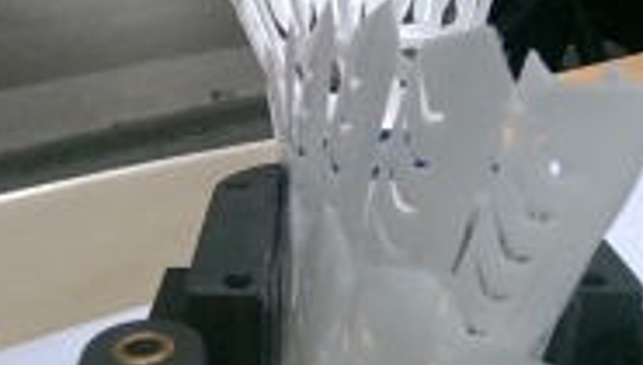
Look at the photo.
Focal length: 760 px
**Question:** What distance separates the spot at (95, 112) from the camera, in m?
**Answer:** 1.46

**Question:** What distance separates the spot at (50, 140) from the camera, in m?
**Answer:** 1.38

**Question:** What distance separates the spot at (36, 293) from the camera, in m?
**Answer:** 0.15

